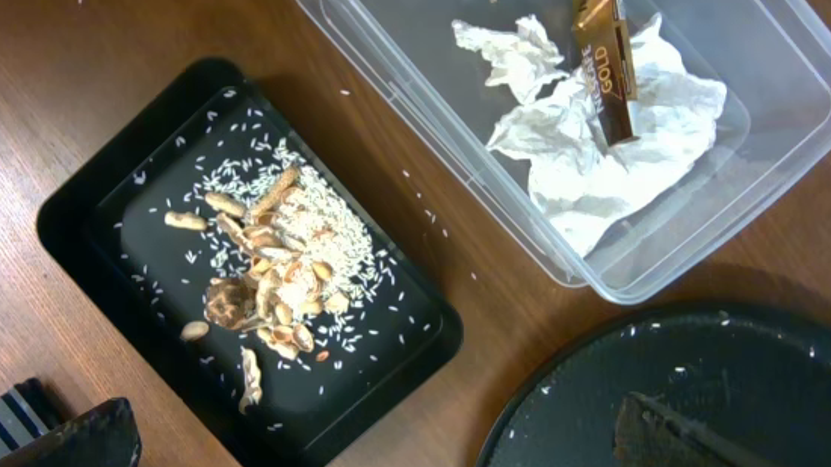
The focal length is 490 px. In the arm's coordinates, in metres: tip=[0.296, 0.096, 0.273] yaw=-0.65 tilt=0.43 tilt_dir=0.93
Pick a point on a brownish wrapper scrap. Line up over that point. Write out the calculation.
Brownish wrapper scrap: pixel (602, 35)
Going straight down, the gripper lands at: (380, 286)
Offset right in the image: about 0.149 m
Offset up in the image: about 0.176 m
Image right, in the arm's axes = (cos(yaw), sin(yaw)) = (cos(-0.65), sin(-0.65)) = (0.796, -0.605)
Image up, in the arm's axes = (-sin(yaw), cos(yaw)) = (0.605, 0.796)
Move = offset right * image right + offset up * image up = 0.149 * (0.796, -0.605) + 0.176 * (0.605, 0.796) = (0.225, 0.050) m
Goal = tip + move = (0.296, 0.096) + (0.225, 0.050) = (0.521, 0.146) m
Length of the move = sqrt(0.225^2 + 0.050^2) = 0.230 m
Lined up before the move (within 0.02 m)? 0.230 >= 0.02, so no
